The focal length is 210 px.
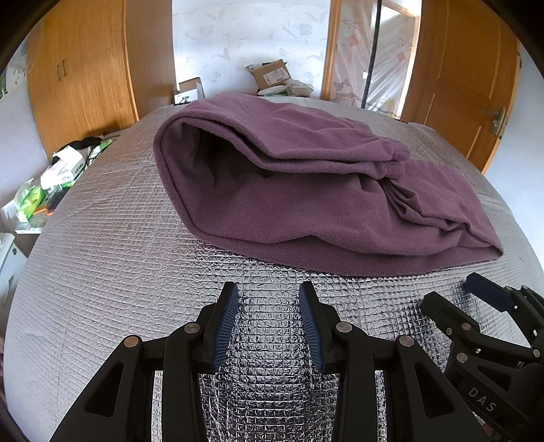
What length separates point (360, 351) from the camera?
0.199 ft

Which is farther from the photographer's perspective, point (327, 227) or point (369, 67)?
point (369, 67)

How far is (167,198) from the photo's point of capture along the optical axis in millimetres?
170

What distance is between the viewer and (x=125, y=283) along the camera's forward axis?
0.12 meters

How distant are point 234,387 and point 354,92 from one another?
184.0cm

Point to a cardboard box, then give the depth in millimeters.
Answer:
[270, 73], 917 millimeters

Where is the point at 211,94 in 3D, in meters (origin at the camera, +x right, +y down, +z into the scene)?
(-0.387, -0.903, 1.103)

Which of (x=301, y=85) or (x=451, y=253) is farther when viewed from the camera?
(x=301, y=85)

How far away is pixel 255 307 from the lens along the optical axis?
4.50 inches

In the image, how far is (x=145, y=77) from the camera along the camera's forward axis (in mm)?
631

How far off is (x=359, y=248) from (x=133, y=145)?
1.108ft

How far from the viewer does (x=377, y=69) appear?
3.634 feet

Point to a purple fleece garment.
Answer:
(323, 190)

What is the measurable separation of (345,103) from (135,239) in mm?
1773

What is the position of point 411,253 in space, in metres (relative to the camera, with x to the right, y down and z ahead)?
(0.102, 0.014, 0.128)

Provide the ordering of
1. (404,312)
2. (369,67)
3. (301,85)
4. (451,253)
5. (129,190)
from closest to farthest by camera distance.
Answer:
1. (404,312)
2. (451,253)
3. (129,190)
4. (301,85)
5. (369,67)

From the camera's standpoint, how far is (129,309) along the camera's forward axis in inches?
4.04

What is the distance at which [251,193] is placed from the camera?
138mm

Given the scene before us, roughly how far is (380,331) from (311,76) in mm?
1398
